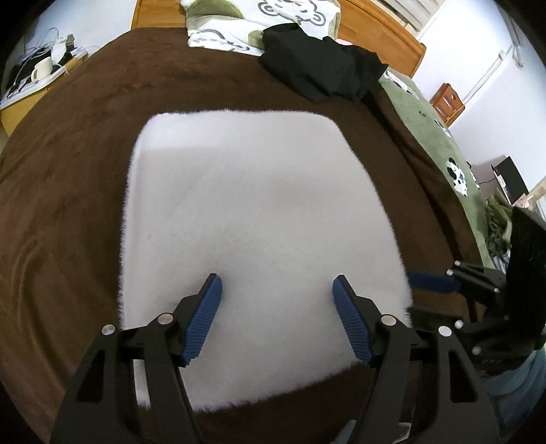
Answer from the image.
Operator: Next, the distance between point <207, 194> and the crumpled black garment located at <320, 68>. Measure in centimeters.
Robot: 49.2 cm.
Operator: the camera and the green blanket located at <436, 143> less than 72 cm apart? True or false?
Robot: True.
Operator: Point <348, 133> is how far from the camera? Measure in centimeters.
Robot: 43.7 cm.
